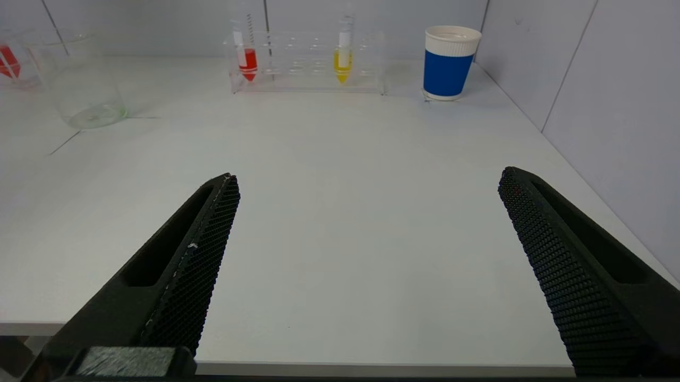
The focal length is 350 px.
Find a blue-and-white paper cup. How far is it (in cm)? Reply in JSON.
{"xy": [452, 41], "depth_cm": 45.6}
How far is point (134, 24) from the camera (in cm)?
63.6
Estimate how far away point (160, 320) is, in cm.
7.1
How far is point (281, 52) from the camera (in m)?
0.661
